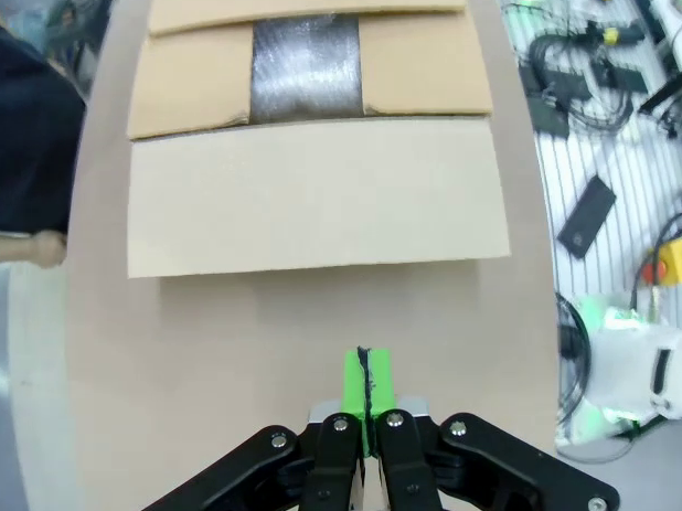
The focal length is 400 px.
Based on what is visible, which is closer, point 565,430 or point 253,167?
point 253,167

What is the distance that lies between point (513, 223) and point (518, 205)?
0.023 meters

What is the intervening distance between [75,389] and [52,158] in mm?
356

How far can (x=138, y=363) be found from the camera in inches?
15.80

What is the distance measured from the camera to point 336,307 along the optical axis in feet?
1.363

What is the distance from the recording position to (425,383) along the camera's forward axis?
403 millimetres

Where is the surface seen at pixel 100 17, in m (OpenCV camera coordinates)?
(-0.878, -0.881, 1.089)

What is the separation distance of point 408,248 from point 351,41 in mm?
223

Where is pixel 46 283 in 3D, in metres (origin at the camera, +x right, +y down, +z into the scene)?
(-1.177, 0.106, 1.292)

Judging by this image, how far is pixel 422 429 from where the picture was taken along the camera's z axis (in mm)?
113

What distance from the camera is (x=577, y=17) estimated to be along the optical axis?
2.089 feet

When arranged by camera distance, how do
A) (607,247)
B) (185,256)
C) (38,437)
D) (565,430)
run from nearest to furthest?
(185,256), (565,430), (607,247), (38,437)

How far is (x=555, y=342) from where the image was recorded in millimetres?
410

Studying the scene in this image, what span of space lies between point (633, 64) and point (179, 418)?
3.416 feet

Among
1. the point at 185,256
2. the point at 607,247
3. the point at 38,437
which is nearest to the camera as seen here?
the point at 185,256

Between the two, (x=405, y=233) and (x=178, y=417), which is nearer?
(x=405, y=233)

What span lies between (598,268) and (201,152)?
0.612 metres

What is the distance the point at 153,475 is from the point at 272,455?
0.396 metres

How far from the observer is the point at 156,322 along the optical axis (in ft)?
1.343

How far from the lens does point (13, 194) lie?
0.440 meters

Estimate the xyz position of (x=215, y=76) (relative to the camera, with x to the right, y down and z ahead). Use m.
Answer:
(-0.121, -0.174, 0.349)

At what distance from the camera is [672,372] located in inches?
13.27

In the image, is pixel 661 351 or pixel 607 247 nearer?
pixel 661 351
